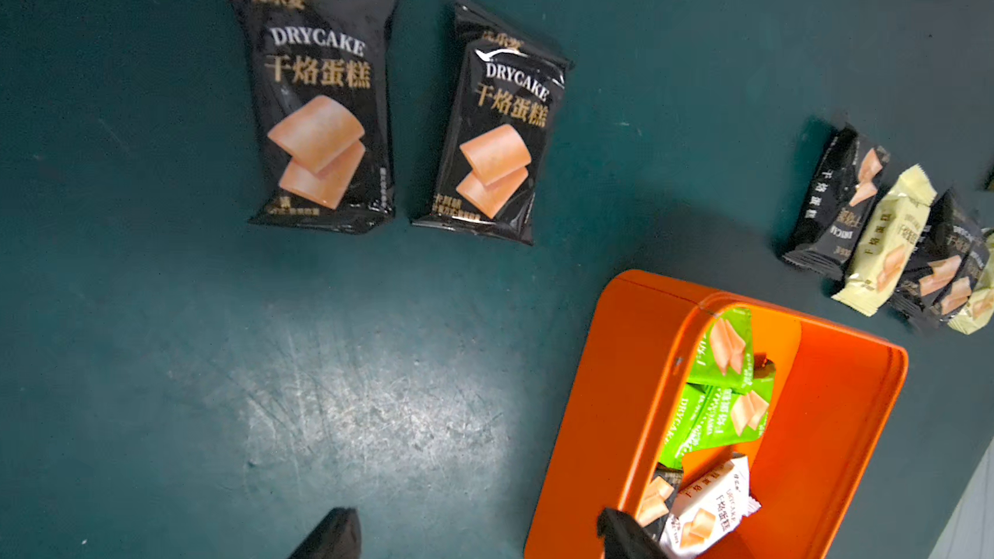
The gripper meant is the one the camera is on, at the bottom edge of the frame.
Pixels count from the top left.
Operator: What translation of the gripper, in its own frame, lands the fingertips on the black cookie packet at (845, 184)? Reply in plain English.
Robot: Roughly 21.4 centimeters to the right, 4.8 centimeters up and 17.4 centimeters forward.
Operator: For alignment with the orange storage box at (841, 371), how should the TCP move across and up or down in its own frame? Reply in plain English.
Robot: The in-plane displacement from the gripper axis to the orange storage box at (841, 371) amounts to 22.9 centimeters to the right and 5.4 centimeters down.
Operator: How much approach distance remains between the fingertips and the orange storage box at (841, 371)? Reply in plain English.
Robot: It's 14.4 centimeters.
